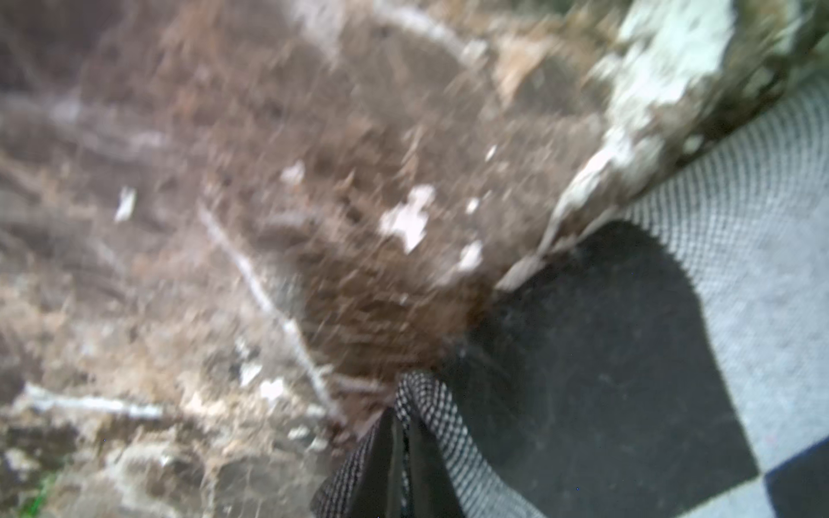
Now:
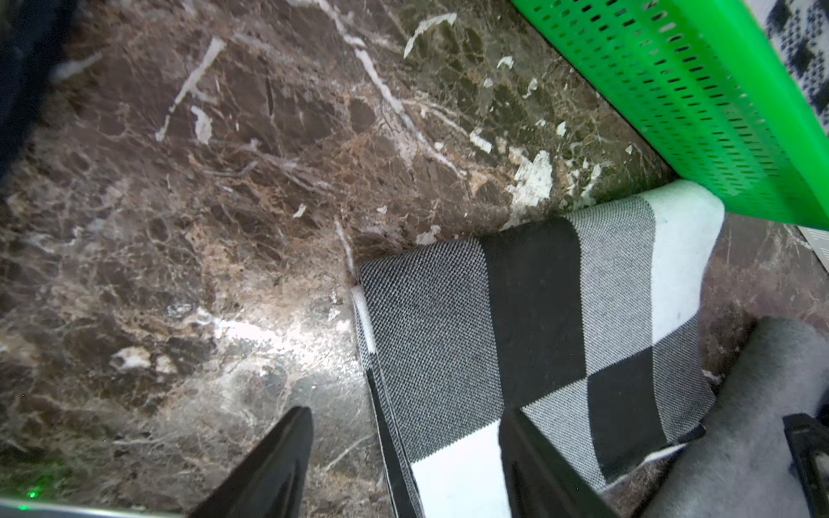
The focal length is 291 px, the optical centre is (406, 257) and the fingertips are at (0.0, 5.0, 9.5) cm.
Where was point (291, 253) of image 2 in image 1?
[140, 284]
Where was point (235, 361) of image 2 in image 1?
[117, 448]
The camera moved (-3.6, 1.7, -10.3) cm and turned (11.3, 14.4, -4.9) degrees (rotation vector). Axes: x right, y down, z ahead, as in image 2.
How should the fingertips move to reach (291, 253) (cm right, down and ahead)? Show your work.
Match in image 1: (140, 284)
Lens distortion: small
Without the rotation = (140, 284) rotated by (-11.3, -14.4, 4.9) degrees = (-61, 328)
Parallax in x = -61 - 291 = -352 px
Pixels from centre = -61 - 406 = -467 px
Depth = (focal length * move right - pixels from centre * move ahead) / parallax = (291 * (-3.6) - (-467) * (-10.3)) / (-352) = (-1047.6 - 4810.1) / (-352) = -5857.7 / (-352) = 16.6 cm
Right of the camera = (x - centre x) * depth / focal length = (291 - 406) * 16.6 / 291 = -6.6 cm
Down from the camera = (y - centre y) * depth / focal length = (253 - 257) * 16.6 / 291 = -0.2 cm
From the fingertips = (right, down, depth) - fingertips = (-6.6, -0.2, 16.6) - (0.0, 5.0, 9.5) = (-6.6, -5.2, 7.1) cm
Is that point where the fingertips would close? no
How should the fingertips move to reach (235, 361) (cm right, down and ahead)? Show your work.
Match in image 1: (117, 448)
Lens distortion: small
Without the rotation = (117, 448) rotated by (-11.3, -14.4, 4.9) degrees = (-224, 617)
Parallax in x = -224 - 235 = -459 px
Pixels from centre = -224 - 406 = -630 px
Depth = (focal length * move right - pixels from centre * move ahead) / parallax = (291 * (-3.6) - (-630) * (-10.3)) / (-459) = (-1047.6 - 6489) / (-459) = -7536.6 / (-459) = 16.4 cm
Right of the camera ≈ -9.7 cm
Down from the camera ≈ 5.5 cm
From the fingertips = (right, down, depth) - fingertips = (-9.7, 5.5, 16.4) - (0.0, 5.0, 9.5) = (-9.7, 0.5, 6.9) cm
Is that point where the fingertips would close? no
